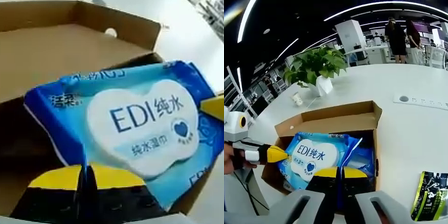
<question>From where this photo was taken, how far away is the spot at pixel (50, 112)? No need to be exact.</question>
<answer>The depth is 13 cm.</answer>
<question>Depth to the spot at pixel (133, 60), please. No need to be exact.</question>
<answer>It's 24 cm away.</answer>
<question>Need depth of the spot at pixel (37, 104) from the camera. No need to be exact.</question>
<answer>It's roughly 13 cm from the lens.</answer>
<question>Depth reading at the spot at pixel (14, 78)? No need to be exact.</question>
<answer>It's 16 cm away.</answer>
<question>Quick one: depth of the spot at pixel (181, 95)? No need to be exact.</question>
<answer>19 cm from the camera.</answer>
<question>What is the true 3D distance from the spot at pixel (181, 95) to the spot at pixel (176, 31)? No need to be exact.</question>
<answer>approx 50 cm</answer>
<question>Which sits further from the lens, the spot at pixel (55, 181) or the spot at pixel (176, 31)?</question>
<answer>The spot at pixel (176, 31).</answer>
